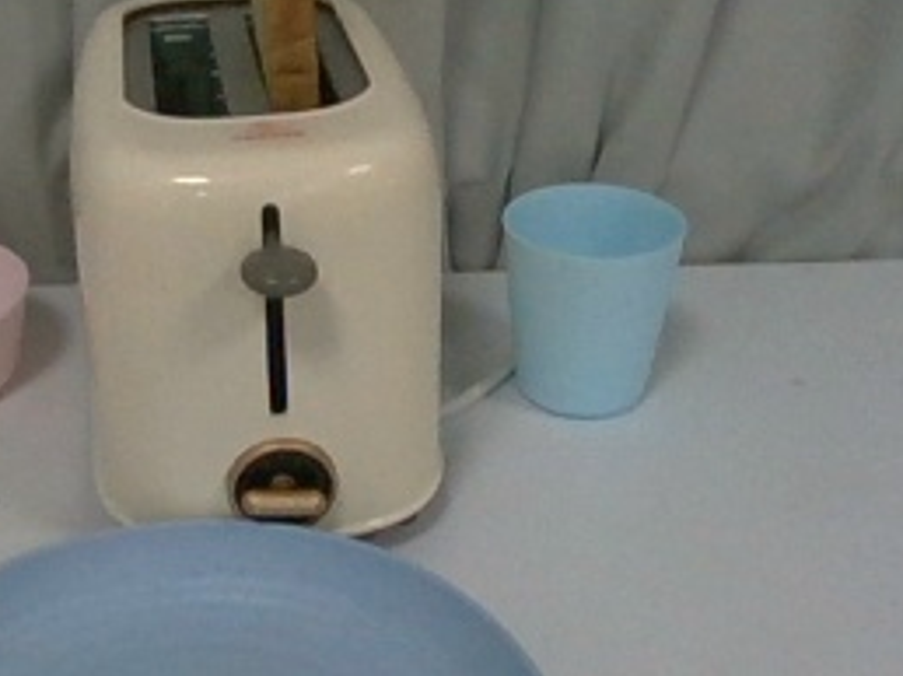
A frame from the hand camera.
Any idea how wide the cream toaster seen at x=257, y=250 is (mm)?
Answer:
127 millimeters
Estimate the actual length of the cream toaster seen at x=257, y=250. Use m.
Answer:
0.185 meters
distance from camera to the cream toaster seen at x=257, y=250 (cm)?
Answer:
45.9 centimeters
